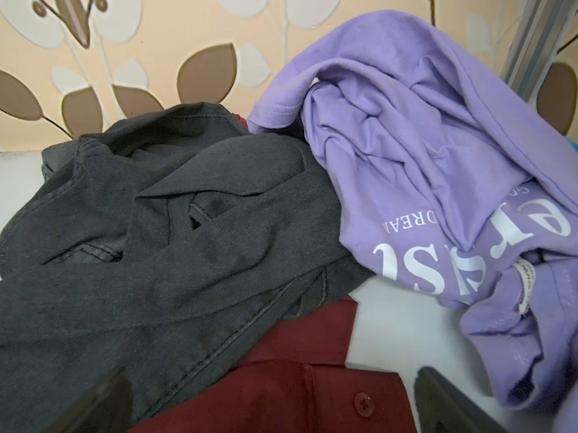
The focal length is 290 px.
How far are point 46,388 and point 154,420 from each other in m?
0.07

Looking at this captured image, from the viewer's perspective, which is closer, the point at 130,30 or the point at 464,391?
the point at 464,391

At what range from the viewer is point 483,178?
208 millimetres

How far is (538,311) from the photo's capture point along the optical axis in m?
0.18

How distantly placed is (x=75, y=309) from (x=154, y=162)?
0.436 ft

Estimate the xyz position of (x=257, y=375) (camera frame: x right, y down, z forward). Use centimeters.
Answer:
(-1.9, 8.5, 16.2)

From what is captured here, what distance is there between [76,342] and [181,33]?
1.254 feet

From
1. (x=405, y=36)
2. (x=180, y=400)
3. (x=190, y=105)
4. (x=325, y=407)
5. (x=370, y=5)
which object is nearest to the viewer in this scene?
(x=180, y=400)

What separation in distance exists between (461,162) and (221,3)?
34.8 cm

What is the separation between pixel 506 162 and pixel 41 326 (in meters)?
0.31

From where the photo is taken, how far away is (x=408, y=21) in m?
0.24

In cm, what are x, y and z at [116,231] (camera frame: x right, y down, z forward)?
(-13.4, 1.1, 21.4)

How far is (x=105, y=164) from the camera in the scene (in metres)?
0.23

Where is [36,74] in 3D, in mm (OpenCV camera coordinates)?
(-365, -192, 393)

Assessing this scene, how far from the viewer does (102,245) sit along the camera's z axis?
20.1cm

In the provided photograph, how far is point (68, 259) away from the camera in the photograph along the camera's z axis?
0.623 feet

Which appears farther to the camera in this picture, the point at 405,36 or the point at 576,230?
the point at 405,36

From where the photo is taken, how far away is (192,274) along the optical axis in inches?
7.68

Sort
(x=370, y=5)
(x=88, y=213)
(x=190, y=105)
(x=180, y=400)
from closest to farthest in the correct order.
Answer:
(x=180, y=400), (x=88, y=213), (x=190, y=105), (x=370, y=5)

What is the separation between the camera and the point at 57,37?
37.2 cm

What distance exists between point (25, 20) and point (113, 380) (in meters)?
0.49

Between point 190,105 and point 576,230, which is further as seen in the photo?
point 190,105

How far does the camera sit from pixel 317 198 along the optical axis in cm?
24.7
